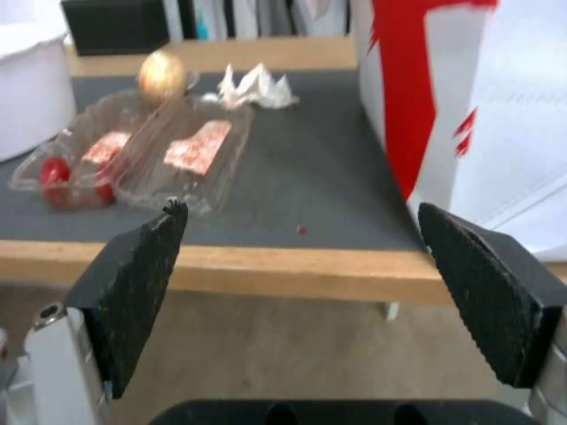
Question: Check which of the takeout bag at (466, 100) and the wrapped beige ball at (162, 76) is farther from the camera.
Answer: wrapped beige ball

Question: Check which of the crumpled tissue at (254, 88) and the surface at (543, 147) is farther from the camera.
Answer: crumpled tissue at (254, 88)

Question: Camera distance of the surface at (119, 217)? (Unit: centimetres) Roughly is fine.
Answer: 29

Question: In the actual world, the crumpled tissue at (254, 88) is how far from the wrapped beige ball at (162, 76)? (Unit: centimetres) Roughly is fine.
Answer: 15

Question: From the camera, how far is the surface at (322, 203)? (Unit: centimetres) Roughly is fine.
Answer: 30

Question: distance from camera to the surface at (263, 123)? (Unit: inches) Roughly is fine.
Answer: 16

